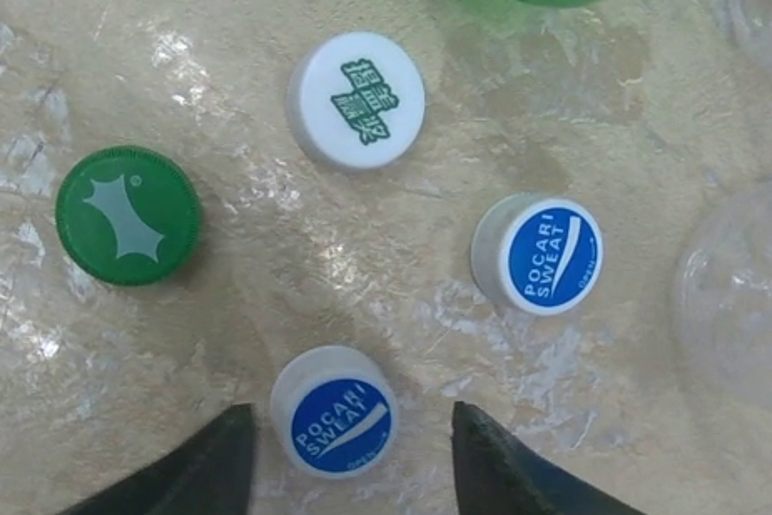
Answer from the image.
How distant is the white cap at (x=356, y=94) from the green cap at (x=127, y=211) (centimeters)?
approx. 5.5 centimeters

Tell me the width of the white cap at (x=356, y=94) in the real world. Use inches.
approx. 1.2 inches

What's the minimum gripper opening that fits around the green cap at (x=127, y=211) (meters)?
approx. 0.028 meters

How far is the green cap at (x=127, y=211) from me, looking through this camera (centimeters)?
approx. 13.5 centimeters

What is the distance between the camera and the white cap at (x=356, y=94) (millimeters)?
approx. 143 millimeters

